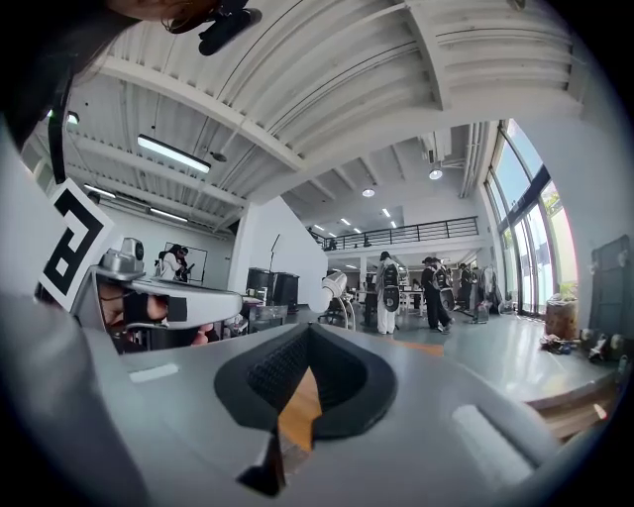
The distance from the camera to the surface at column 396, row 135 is 1.25 m.
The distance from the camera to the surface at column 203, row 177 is 2.55 m.
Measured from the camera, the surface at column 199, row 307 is 0.10 m away.
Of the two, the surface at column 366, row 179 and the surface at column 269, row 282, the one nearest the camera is the surface at column 269, row 282.
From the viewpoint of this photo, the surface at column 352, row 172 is 6.72 m away.
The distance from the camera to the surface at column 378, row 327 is 2.52 m.
